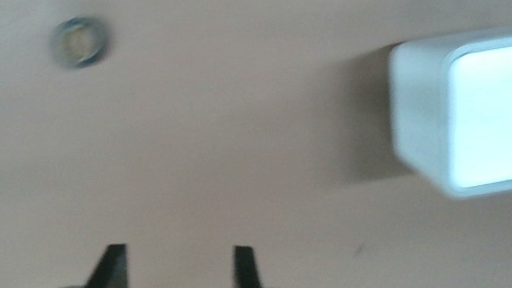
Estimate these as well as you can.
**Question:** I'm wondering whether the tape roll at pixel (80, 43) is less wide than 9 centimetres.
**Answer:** yes

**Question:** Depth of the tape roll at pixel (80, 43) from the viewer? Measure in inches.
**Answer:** approx. 18.6 inches

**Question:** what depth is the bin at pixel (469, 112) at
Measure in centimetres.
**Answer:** approx. 38.3 centimetres

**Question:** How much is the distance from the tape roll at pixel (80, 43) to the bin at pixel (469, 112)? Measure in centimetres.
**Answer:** approx. 39.9 centimetres

